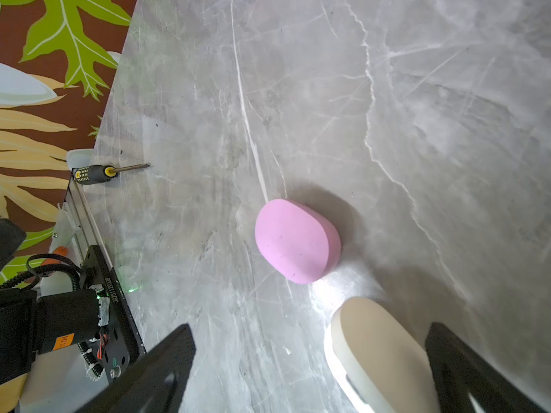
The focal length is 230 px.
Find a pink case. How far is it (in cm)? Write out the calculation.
Location: (297, 238)
Edge pixels: (261, 210), (331, 269)
Apparent size = sqrt((331 - 261)^2 + (269 - 210)^2) = 92 px
Real size ≈ 5.9 cm
Distance = focal length * real size / apparent size = 230 * 5.9 / 92 = 14.8 cm
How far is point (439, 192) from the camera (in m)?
0.124
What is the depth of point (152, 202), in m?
0.291
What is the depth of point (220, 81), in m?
0.232
